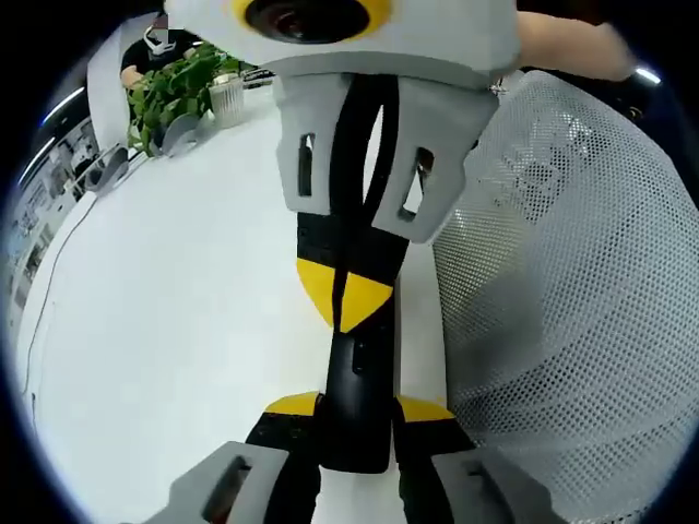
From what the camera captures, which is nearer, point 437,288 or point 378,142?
point 437,288

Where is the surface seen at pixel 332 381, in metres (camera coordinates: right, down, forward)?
(-0.016, 0.057, 0.122)

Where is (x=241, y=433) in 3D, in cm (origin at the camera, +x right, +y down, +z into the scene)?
(-7.2, 9.2, 10.3)

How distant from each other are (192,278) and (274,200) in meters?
0.12

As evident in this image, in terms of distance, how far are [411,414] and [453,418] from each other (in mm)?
18

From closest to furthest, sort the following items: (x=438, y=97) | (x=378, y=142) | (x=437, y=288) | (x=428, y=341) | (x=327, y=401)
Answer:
(x=438, y=97) < (x=327, y=401) < (x=428, y=341) < (x=437, y=288) < (x=378, y=142)

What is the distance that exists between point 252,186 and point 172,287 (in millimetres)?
152

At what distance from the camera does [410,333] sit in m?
0.15

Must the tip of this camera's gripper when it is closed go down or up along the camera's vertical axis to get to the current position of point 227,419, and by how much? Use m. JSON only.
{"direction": "down", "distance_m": 0.035}

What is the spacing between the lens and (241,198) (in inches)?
8.85

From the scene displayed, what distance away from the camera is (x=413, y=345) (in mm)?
147

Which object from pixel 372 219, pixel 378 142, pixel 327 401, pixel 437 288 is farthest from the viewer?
pixel 378 142

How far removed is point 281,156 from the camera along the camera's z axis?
8.4 cm

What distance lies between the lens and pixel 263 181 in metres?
0.24

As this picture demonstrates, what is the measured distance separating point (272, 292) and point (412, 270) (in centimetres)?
11.0

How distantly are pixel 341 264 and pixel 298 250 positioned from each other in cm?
2.2

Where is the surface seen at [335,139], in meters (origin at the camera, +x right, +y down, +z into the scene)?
(-0.010, -0.053, 0.074)

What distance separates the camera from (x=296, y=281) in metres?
0.17

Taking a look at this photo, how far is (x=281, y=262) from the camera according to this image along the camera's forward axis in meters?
0.18

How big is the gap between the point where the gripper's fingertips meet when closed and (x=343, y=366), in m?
0.008

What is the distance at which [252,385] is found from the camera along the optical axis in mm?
122

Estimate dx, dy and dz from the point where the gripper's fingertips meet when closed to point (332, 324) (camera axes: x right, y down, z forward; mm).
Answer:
(-14, -25, 9)

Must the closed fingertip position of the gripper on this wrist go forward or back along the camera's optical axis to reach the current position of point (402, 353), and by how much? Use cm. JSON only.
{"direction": "forward", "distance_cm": 1.9}

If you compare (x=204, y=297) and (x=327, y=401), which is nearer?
(x=327, y=401)

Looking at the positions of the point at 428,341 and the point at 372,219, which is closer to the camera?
the point at 372,219

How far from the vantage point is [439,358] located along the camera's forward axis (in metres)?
0.14

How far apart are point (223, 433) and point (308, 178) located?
15.3 centimetres
